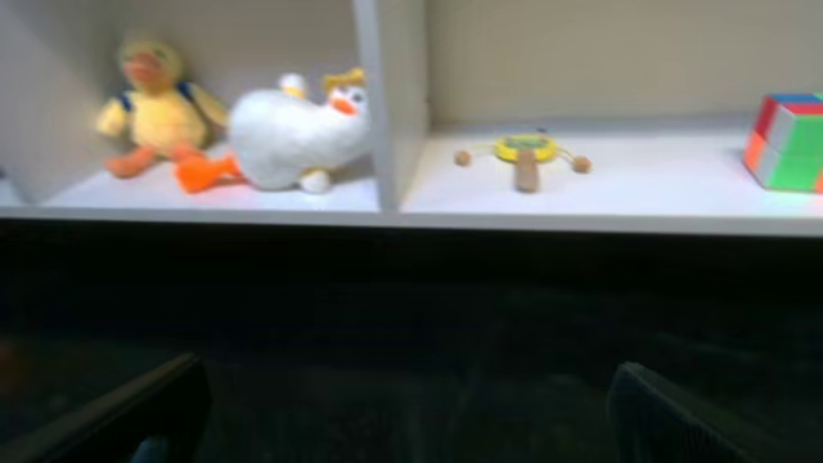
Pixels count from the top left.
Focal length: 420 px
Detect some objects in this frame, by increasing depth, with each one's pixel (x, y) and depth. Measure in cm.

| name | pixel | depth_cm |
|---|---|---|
| colorful puzzle cube | [785, 151] | 26.0 |
| white plush duck | [278, 139] | 30.7 |
| yellow rattle drum | [526, 152] | 33.6 |
| yellow plush duck | [161, 112] | 39.8 |

